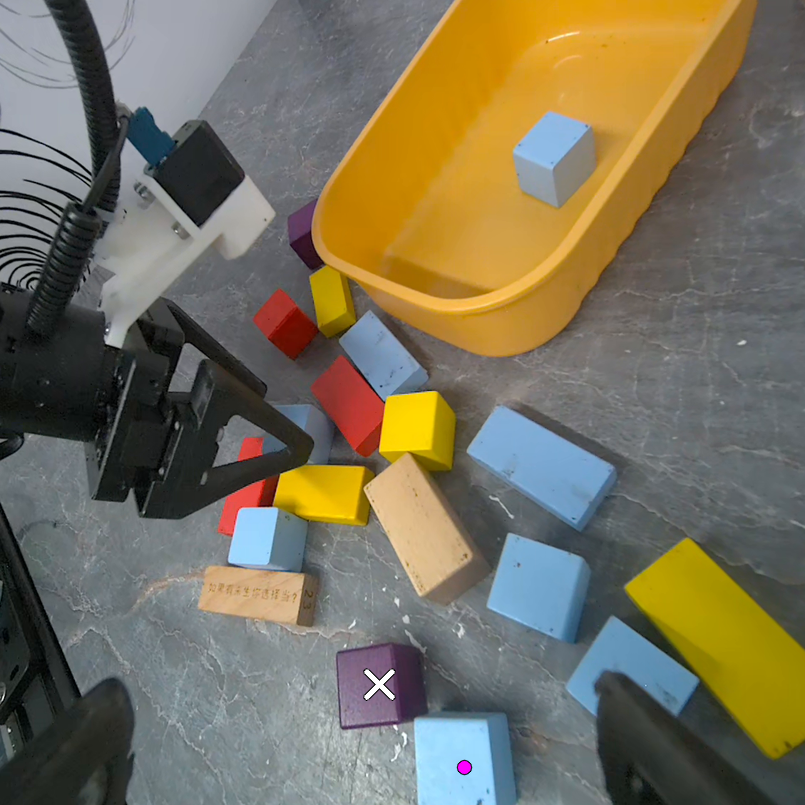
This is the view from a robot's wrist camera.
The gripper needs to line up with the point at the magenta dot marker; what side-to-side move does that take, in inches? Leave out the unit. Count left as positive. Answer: -1.4
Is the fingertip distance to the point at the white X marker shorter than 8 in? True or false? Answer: true
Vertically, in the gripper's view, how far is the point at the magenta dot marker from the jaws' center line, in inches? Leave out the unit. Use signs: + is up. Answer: -3.7
